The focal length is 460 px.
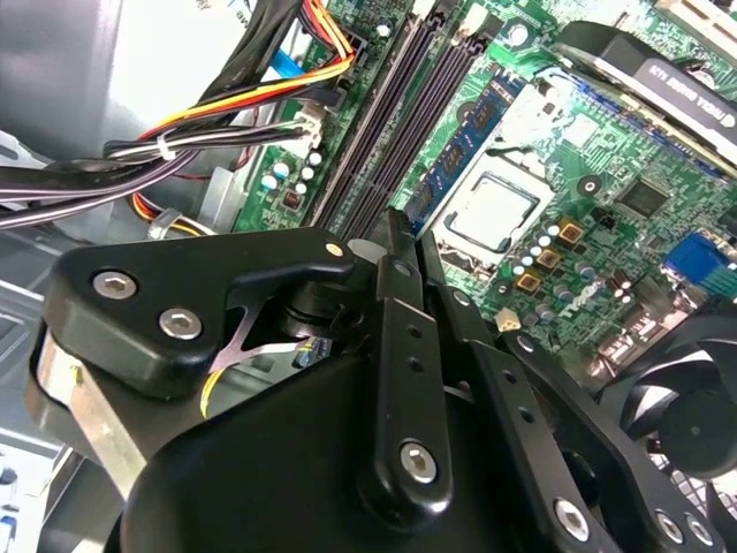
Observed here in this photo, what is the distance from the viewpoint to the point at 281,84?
6.67 inches

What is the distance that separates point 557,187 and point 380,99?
0.103 m

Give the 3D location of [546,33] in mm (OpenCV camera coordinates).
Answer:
(78, -104, 198)

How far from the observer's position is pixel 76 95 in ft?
0.784

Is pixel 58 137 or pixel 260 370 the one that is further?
pixel 260 370

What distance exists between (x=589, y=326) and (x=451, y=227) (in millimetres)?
119

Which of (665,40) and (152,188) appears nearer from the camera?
(665,40)

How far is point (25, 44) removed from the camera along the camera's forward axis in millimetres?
226

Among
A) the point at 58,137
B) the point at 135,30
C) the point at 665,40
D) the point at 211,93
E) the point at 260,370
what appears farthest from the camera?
the point at 260,370

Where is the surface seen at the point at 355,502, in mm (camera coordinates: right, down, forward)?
(-2, 32, 63)

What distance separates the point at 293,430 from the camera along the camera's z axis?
0.070m

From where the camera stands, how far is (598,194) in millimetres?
238

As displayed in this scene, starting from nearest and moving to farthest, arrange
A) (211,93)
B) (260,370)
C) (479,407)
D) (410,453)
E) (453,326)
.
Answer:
(410,453)
(479,407)
(453,326)
(211,93)
(260,370)

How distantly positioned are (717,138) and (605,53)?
1.94 inches

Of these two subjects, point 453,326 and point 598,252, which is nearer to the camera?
point 453,326

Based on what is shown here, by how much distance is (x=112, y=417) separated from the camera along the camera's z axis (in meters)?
0.068

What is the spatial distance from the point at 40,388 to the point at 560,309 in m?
0.268

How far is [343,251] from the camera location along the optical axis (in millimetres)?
119

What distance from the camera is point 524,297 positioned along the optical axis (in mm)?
277

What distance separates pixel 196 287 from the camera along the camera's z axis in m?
0.083

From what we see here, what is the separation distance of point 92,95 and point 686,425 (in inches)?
12.99

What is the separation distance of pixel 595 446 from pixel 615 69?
114mm

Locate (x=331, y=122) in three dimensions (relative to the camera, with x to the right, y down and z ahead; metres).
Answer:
(-0.018, -0.073, 0.223)
